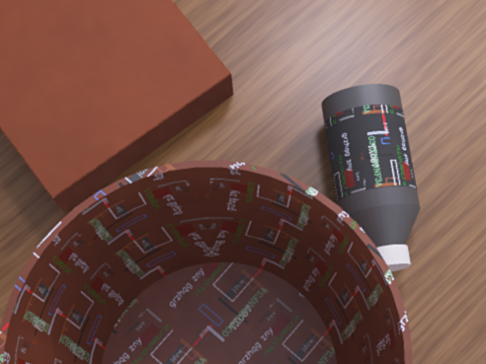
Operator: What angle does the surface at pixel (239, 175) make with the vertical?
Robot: 1°
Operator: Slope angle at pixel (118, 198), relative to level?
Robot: 88°
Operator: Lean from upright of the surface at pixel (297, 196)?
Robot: 2°
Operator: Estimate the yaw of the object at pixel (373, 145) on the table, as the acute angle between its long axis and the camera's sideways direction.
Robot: 83°
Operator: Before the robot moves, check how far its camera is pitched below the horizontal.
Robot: 74°
